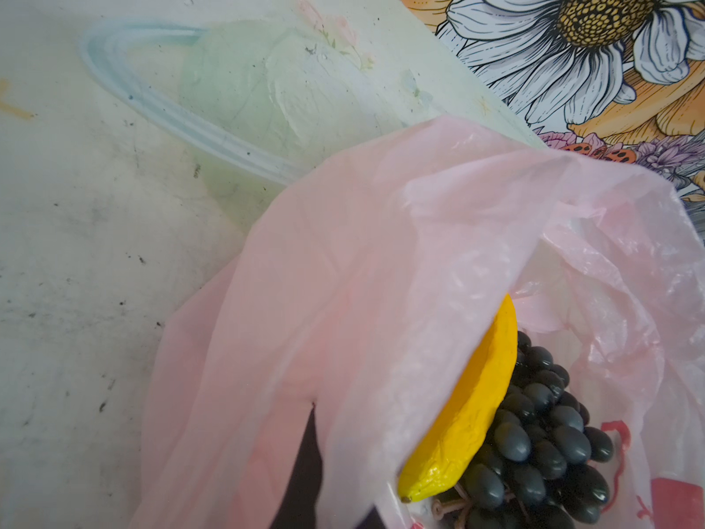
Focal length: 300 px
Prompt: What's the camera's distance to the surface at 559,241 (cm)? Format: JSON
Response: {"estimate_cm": 23.6}

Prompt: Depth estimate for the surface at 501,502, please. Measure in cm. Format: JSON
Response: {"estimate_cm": 16.5}

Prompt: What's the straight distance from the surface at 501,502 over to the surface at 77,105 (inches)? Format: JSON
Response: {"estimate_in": 10.9}

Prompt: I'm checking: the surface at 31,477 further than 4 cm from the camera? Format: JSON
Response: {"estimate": true}

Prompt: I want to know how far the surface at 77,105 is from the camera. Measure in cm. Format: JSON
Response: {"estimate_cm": 12.5}

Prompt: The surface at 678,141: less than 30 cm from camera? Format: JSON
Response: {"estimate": false}

